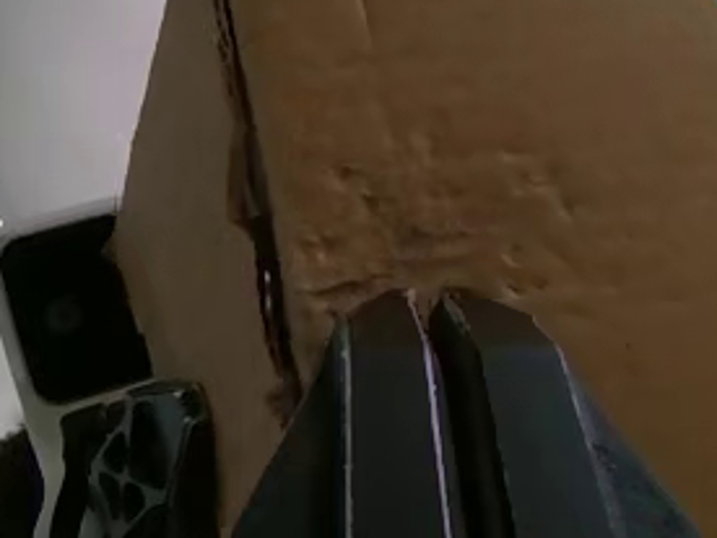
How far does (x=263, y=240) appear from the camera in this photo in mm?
114

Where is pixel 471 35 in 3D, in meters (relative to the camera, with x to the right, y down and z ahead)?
(0.014, -0.028, 0.120)

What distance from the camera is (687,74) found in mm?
128

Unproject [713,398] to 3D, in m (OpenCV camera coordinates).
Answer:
(0.040, 0.015, 0.114)

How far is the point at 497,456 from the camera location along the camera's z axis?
7.0 centimetres

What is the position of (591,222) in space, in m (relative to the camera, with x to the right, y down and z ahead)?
(0.027, -0.005, 0.117)

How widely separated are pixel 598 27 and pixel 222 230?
5.3 centimetres

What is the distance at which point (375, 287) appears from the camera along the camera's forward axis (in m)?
0.11

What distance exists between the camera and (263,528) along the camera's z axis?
0.07 meters

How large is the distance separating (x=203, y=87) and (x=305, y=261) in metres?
0.03

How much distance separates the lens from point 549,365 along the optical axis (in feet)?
0.26

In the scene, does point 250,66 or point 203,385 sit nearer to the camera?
point 250,66

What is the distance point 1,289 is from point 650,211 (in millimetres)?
146

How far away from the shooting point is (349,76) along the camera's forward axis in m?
0.12

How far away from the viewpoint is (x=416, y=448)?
0.232 feet

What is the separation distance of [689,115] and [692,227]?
0.01 metres

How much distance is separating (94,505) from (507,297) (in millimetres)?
125

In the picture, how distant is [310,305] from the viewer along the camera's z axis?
0.355 feet
